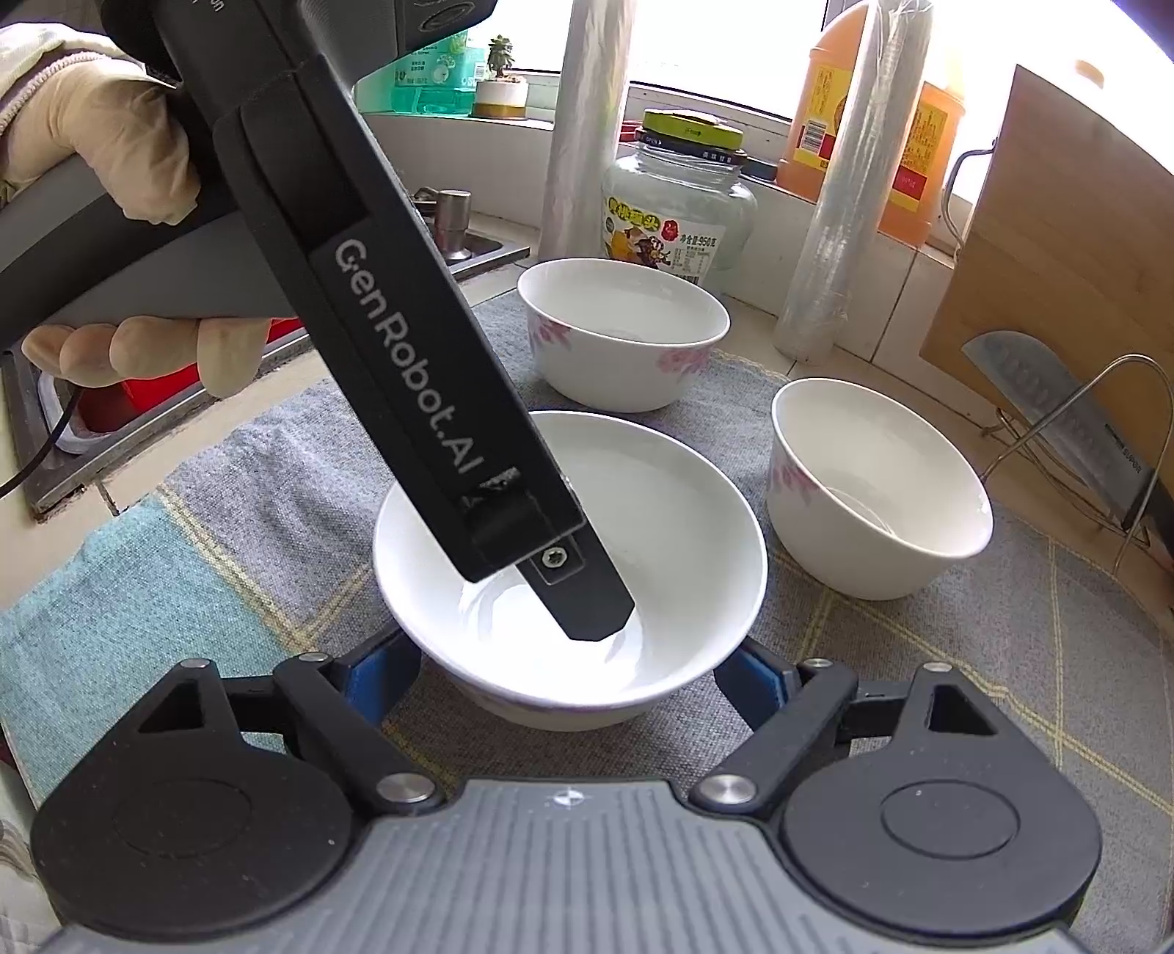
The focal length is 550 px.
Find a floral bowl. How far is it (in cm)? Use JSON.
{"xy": [666, 323], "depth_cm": 29.9}
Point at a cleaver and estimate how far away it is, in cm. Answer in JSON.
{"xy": [1021, 365], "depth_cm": 24.9}
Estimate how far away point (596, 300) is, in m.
0.303
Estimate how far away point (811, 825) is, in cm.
4.6
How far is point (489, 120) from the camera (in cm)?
46.8
